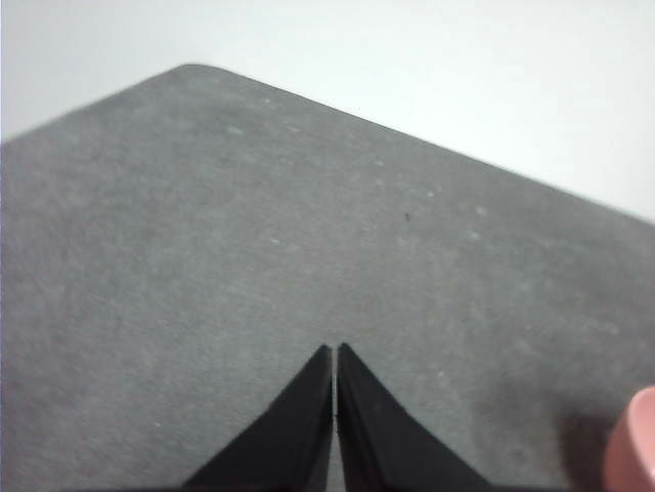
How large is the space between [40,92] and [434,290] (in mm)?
691

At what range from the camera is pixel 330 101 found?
69.3cm

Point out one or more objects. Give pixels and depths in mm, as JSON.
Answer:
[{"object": "red bowl", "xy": [634, 446], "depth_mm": 234}]

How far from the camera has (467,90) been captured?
2.171 feet

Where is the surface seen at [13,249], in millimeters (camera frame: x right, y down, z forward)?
(-191, 2, 277)

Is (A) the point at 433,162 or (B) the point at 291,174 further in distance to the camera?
(A) the point at 433,162

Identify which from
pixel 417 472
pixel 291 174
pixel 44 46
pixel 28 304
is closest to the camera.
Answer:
pixel 417 472

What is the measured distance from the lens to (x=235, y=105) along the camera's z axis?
58.7 cm

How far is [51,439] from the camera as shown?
0.649 feet

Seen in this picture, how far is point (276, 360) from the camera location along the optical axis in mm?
271

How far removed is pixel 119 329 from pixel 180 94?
15.06 inches

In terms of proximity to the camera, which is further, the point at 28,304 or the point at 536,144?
the point at 536,144

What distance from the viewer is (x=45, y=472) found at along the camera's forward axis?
0.187 meters

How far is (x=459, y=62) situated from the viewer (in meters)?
0.644

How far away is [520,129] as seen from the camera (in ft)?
2.236

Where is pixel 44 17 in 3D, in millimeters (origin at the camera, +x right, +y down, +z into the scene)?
(-417, -328, 666)

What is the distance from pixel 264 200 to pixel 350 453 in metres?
0.335

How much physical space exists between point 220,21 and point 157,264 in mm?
476
